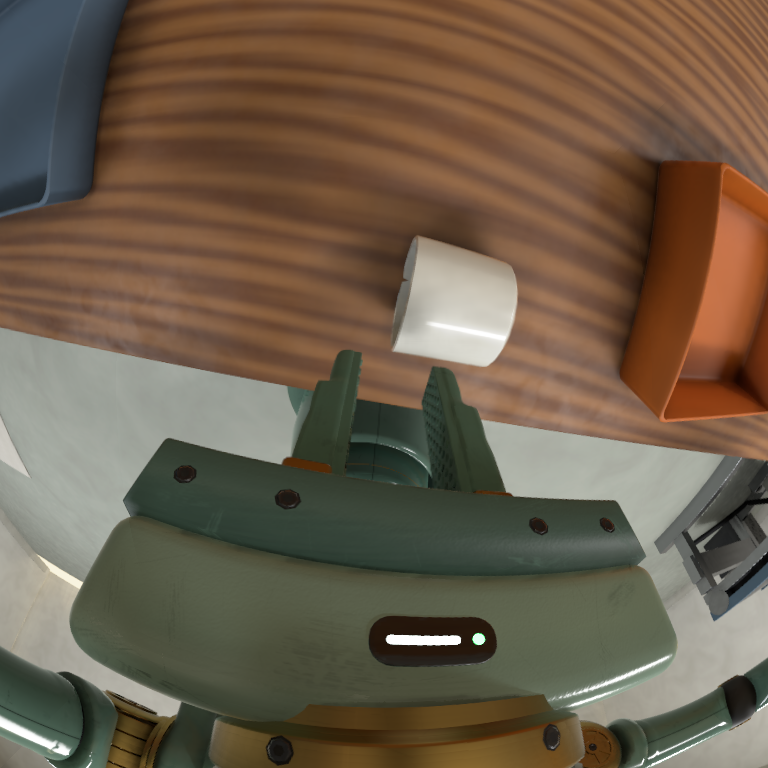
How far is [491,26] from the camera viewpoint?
0.422ft

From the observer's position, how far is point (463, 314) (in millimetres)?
169

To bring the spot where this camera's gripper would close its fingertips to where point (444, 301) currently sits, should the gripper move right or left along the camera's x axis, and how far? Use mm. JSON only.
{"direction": "right", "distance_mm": 26}

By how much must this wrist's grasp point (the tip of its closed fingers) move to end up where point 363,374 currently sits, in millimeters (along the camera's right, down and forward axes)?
(-20, -5, 112)

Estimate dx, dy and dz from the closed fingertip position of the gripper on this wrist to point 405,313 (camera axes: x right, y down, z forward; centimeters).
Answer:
(0.7, -3.3, 1.6)

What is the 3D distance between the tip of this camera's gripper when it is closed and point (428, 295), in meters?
0.05

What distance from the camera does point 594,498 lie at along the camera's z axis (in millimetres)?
1488

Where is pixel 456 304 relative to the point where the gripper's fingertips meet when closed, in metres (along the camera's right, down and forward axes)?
(0.033, -0.038, 0.014)

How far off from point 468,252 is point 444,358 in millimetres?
63

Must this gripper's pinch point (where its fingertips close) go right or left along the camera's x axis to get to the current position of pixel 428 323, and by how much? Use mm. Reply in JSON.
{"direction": "right", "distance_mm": 19}

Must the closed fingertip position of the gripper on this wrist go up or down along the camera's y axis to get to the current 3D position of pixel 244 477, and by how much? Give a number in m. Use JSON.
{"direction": "down", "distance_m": 0.020}

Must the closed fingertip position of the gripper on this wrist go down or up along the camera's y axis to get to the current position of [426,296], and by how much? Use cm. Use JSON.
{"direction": "up", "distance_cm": 4.1}

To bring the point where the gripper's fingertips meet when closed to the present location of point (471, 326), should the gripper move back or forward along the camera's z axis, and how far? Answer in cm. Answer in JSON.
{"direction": "forward", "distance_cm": 1.9}

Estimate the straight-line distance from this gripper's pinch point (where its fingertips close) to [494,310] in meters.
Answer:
0.07

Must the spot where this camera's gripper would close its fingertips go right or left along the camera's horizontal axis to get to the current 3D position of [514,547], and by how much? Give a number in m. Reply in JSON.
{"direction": "right", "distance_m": 0.021}

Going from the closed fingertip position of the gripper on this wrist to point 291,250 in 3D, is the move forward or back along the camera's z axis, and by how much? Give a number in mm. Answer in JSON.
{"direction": "forward", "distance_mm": 64}

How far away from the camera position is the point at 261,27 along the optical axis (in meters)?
0.13

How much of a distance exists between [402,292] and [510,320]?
8.6 centimetres

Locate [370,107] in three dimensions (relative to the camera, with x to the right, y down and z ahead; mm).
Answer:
(-9, -175, 167)
